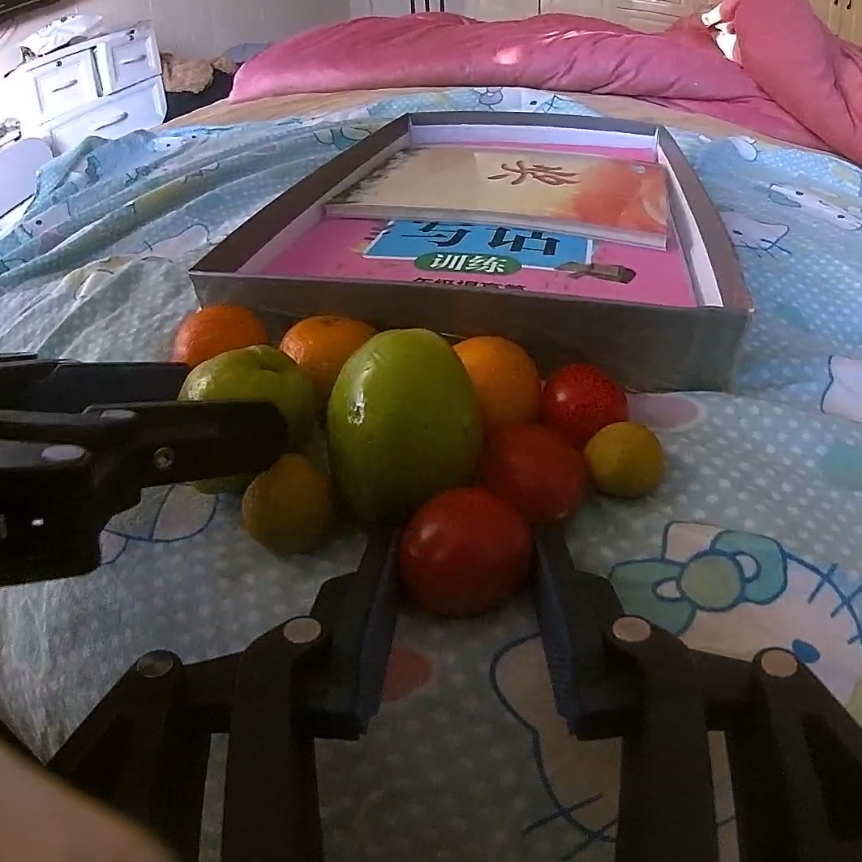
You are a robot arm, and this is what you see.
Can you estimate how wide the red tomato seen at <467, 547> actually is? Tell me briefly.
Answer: I'd estimate 2.9 cm.
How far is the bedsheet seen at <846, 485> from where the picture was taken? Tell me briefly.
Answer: 12.2 cm, roughly.
